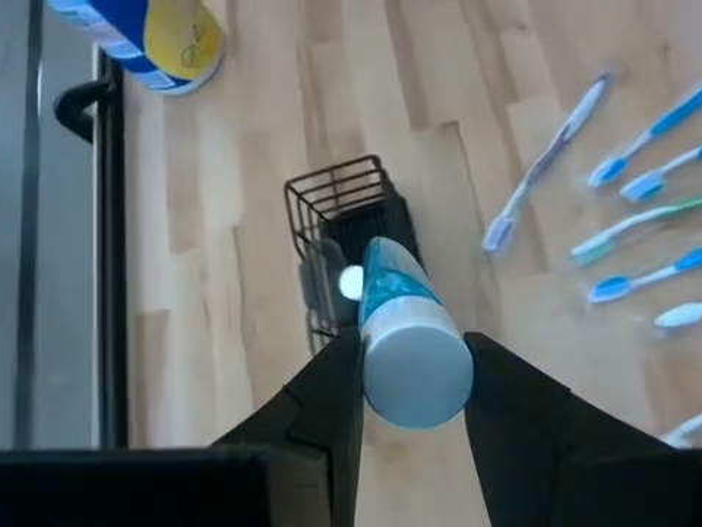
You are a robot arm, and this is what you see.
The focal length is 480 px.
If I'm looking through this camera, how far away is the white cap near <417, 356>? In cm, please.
9.0 cm
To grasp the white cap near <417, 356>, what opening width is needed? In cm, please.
2.1 cm
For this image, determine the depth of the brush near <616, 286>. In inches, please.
12.9 in
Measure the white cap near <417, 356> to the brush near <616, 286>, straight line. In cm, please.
28.7 cm
